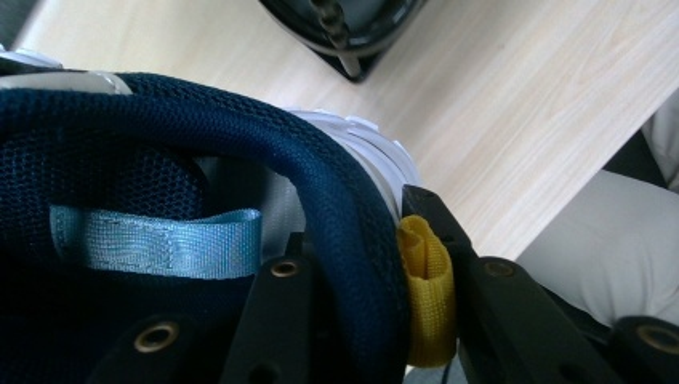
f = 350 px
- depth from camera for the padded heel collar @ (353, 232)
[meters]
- 0.07 metres
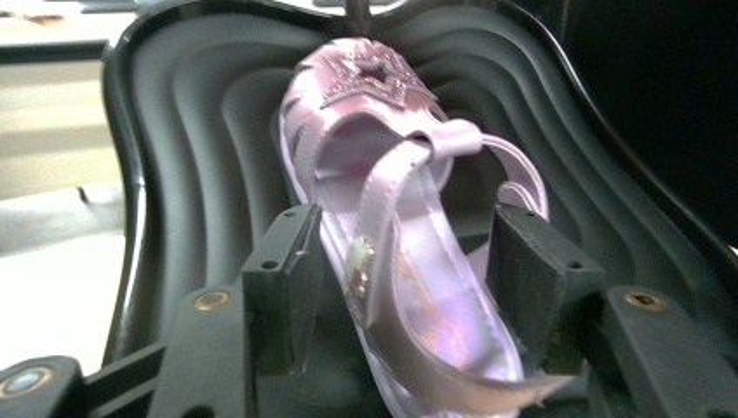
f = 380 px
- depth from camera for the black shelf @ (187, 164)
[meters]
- 0.18 metres
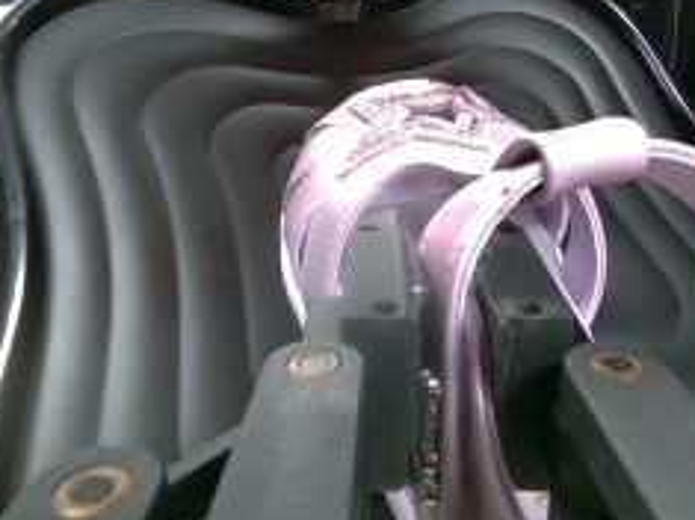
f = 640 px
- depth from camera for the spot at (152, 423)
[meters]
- 0.17 metres
